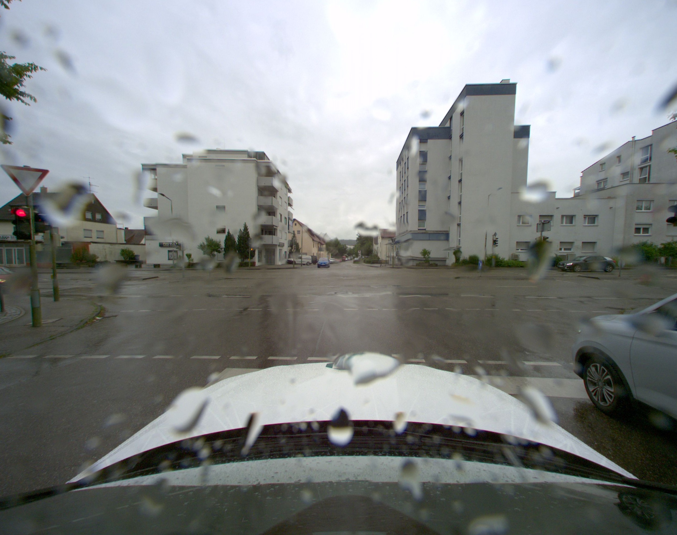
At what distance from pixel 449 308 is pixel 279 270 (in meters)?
22.8

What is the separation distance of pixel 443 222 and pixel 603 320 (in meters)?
36.5

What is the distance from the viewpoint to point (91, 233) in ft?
125

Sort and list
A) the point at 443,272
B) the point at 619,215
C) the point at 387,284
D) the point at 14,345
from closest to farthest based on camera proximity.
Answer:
the point at 14,345, the point at 387,284, the point at 443,272, the point at 619,215

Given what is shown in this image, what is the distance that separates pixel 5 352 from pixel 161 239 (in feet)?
118

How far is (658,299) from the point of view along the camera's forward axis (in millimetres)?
2245

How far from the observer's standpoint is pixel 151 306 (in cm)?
1034

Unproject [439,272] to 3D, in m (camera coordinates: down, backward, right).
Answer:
(0.64, -23.82, 9.08)

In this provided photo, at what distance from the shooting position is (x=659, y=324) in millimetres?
2122

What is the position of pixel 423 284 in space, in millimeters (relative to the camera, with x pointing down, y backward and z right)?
(1183, -16085, 5121)

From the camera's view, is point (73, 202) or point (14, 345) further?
point (73, 202)

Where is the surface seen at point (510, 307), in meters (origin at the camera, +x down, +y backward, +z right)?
(1.50, -9.23, 6.10)

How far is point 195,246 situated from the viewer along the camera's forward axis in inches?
1391

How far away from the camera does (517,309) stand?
873 centimetres

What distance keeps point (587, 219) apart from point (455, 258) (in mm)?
16203

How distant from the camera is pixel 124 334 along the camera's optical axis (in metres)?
5.98

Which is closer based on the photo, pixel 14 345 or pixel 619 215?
pixel 14 345

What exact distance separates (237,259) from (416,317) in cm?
3285

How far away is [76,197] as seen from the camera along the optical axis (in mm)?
7307

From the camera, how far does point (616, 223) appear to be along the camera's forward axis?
101 feet

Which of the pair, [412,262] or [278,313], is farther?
[412,262]

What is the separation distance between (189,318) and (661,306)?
9364 mm

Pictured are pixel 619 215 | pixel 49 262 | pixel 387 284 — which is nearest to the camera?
pixel 387 284
